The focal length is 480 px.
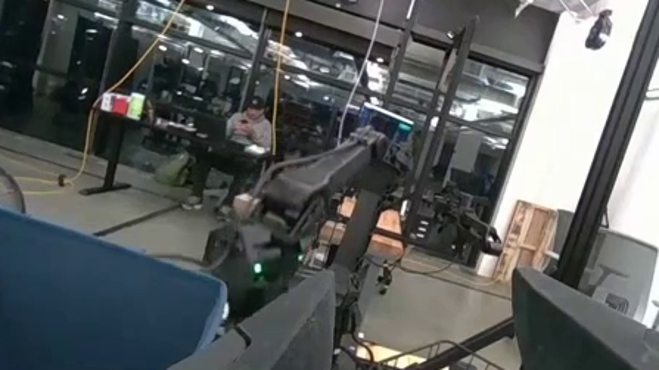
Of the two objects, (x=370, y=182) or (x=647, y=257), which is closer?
(x=370, y=182)

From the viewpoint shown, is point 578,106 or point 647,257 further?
point 578,106

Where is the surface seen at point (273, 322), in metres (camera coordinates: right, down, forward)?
(-0.009, 0.022, 0.078)

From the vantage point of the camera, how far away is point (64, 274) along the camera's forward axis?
44.2 cm

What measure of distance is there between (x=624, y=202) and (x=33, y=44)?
17.951 ft

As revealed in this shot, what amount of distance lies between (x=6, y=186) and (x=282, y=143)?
8.015 feet

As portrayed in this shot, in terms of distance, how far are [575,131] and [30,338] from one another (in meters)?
4.915

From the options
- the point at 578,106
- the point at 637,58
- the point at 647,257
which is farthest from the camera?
the point at 578,106

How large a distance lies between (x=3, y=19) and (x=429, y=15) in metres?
4.015

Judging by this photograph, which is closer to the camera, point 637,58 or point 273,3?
point 637,58

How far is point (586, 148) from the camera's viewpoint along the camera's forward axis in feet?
14.515

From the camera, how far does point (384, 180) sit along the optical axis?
83.5cm

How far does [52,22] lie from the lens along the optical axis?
4873 millimetres

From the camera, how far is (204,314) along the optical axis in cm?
42.4

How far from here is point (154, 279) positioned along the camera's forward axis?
432 mm

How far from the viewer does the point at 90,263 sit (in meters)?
0.439

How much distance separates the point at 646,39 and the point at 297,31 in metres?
4.268

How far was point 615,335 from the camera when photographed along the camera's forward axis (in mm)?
67

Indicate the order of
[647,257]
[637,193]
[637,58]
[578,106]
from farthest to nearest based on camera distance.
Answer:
[578,106] > [637,193] > [647,257] > [637,58]

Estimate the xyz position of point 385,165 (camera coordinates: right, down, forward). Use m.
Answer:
(0.099, -0.032, 0.823)

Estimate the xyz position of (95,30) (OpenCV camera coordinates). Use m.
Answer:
(-2.190, -1.455, 4.848)

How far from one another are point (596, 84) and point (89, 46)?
16.004 feet

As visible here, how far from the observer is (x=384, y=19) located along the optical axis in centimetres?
467.7
